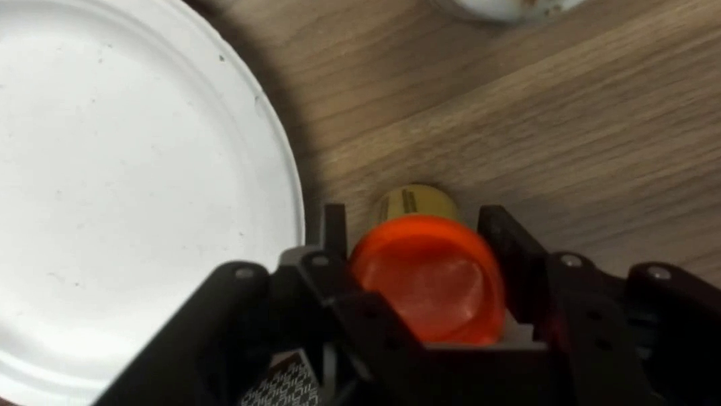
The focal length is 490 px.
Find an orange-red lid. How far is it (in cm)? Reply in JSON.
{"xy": [430, 278], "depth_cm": 14.4}
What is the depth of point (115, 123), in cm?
21.1
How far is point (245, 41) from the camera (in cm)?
19.5
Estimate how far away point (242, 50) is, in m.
0.20
